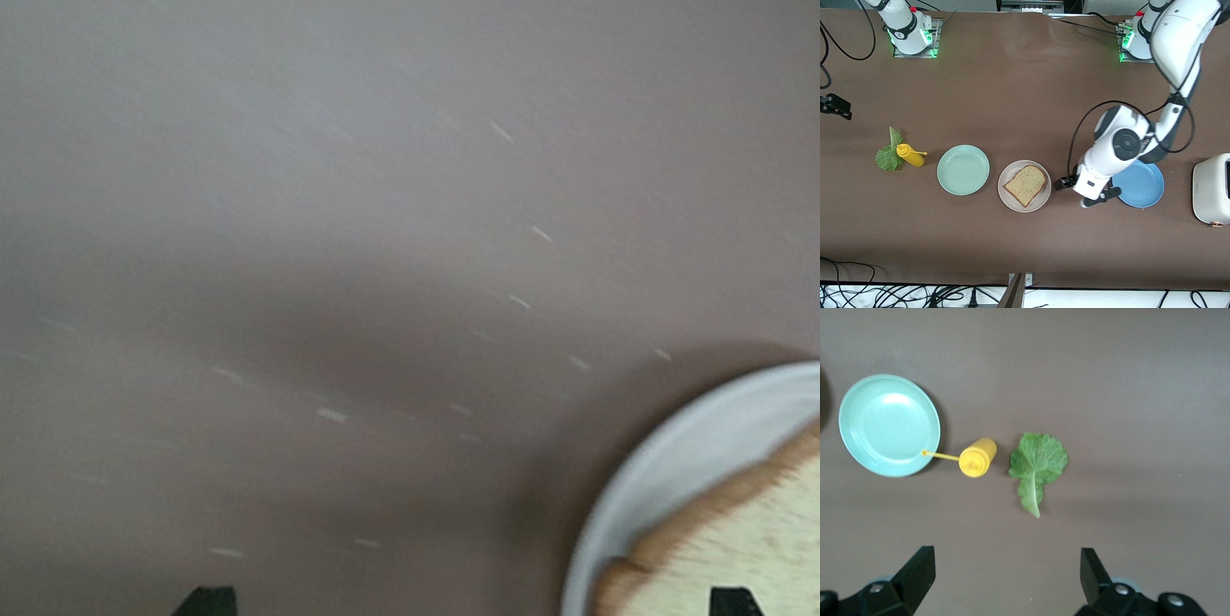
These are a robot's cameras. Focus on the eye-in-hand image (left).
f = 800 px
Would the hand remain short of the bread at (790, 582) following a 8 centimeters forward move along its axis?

Yes

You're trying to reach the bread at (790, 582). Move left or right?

The answer is right.

